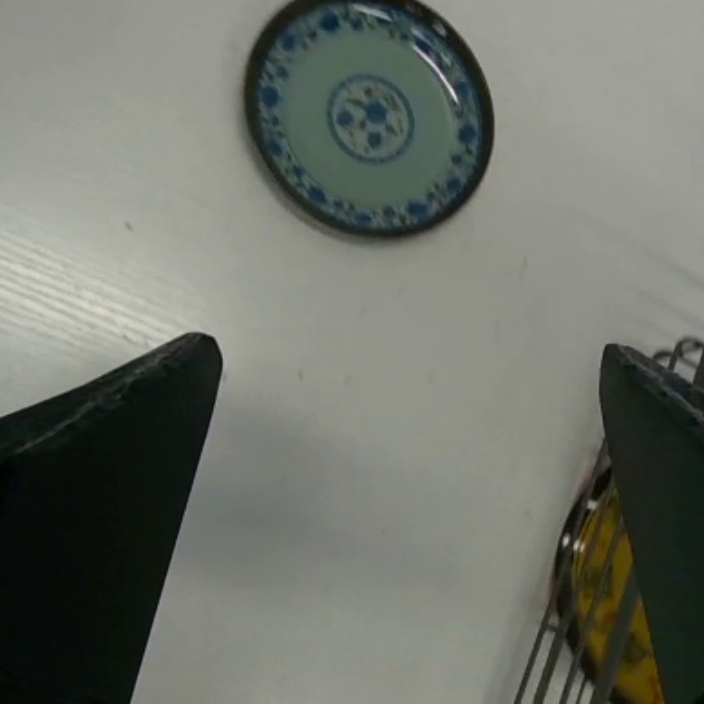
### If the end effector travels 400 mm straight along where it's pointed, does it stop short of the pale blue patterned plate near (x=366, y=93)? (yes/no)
no

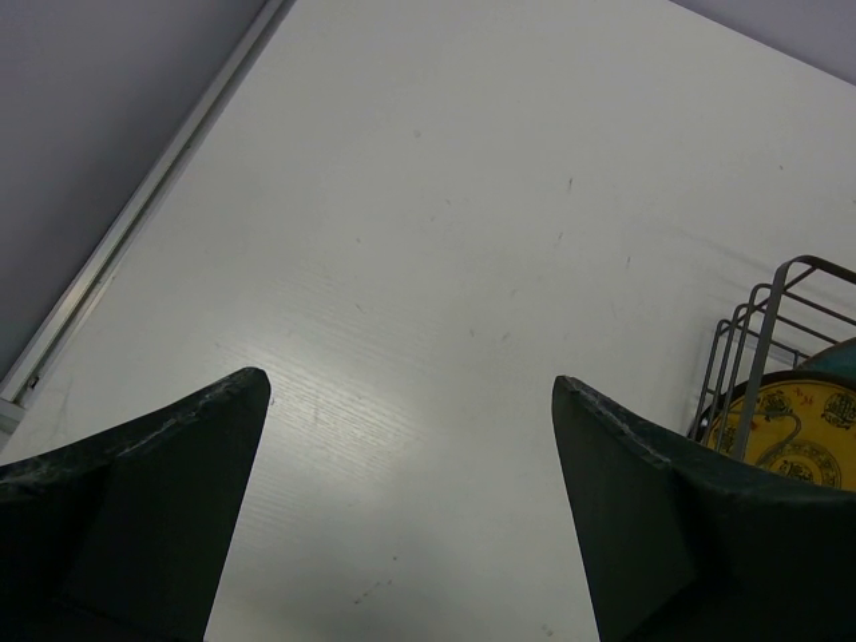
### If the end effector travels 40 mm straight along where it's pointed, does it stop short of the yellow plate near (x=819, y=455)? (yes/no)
yes

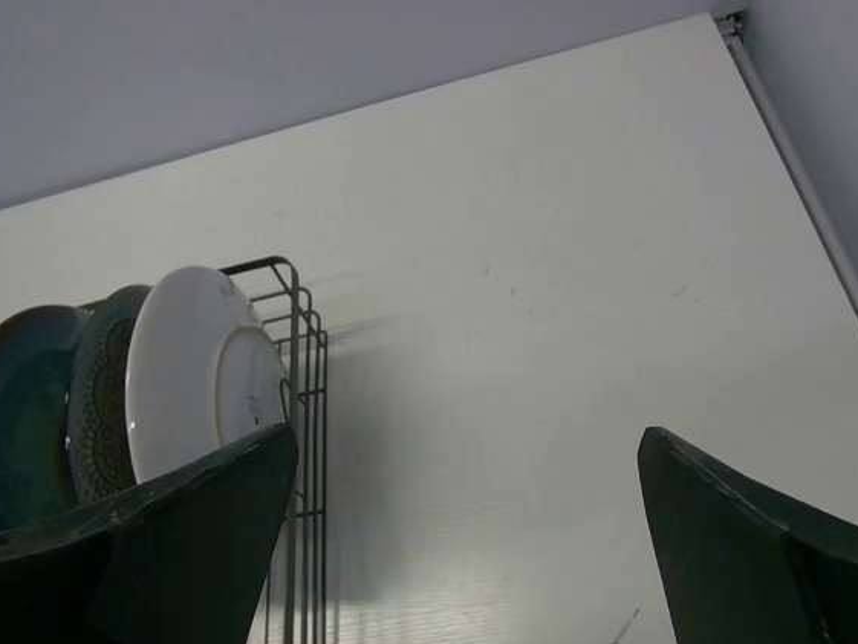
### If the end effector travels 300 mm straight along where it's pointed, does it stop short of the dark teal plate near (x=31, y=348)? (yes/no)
no

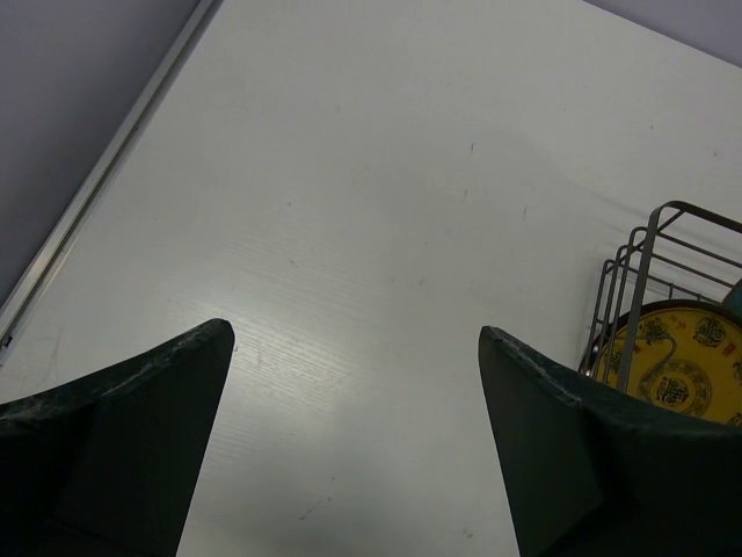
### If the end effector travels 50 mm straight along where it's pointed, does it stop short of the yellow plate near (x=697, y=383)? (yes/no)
yes

